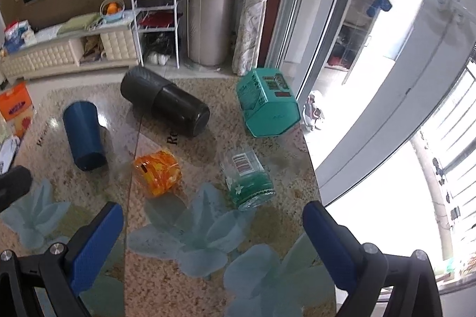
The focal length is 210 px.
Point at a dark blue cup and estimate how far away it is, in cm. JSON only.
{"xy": [81, 115], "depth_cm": 32.3}
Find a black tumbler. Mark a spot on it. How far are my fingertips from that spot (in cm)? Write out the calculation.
Where the fingertips would meet: pixel (216, 200), depth ≈ 12.9 cm
Black tumbler: pixel (152, 93), depth ≈ 35.3 cm
Forward = object depth − fingertip depth = 35.3 − 12.9 = 22.4 cm
Right of the fingertips ≈ -10.8 cm
Down from the fingertips ≈ -12.0 cm
Total distance = √(forward² + right² + down²) = √(22.4² + (-10.8)² + (-12.0)²) = 27.6 cm
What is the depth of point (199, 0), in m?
1.225
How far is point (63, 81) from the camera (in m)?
1.571
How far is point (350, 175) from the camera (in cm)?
63.4
